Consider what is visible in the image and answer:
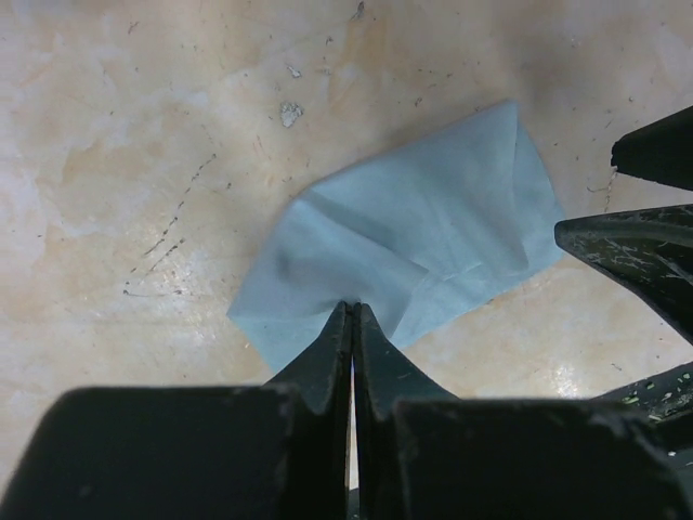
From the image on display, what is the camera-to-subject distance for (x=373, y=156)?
162 millimetres

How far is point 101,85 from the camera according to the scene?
0.499ft

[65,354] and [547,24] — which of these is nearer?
[547,24]

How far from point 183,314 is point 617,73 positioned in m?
0.195

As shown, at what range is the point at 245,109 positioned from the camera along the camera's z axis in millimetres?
156

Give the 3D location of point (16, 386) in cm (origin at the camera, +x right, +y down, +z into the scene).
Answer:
(-14.3, 5.4, 17.9)

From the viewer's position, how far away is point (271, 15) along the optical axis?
0.489ft

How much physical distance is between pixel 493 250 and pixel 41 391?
7.86 inches

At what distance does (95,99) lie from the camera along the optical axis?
0.502ft

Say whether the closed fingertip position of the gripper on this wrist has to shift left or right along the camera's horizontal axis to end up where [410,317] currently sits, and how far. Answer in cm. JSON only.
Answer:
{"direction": "right", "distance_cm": 2.4}

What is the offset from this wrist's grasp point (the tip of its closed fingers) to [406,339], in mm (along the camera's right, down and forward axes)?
(22, 14, 31)

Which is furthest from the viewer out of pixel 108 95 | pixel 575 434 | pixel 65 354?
pixel 65 354

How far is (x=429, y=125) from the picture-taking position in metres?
0.160

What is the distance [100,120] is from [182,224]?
47 millimetres

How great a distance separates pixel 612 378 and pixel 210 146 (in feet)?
0.653

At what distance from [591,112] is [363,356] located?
13.7 centimetres

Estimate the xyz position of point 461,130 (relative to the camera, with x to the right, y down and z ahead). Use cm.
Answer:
(4.1, -4.9, 15.9)

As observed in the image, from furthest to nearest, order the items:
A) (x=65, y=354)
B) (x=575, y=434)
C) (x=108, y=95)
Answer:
1. (x=65, y=354)
2. (x=108, y=95)
3. (x=575, y=434)

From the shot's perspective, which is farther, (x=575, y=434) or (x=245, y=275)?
(x=245, y=275)

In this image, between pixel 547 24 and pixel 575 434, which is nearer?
pixel 575 434

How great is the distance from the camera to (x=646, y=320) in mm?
184

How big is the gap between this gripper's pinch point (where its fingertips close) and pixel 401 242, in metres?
0.038

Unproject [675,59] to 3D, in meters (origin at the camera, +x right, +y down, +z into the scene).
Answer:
(0.122, -0.076, 0.158)

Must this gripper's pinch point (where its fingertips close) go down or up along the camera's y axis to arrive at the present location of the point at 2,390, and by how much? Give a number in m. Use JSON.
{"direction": "down", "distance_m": 0.036}

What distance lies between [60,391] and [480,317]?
0.183m

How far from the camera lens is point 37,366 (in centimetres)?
17.7

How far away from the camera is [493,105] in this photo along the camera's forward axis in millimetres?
159
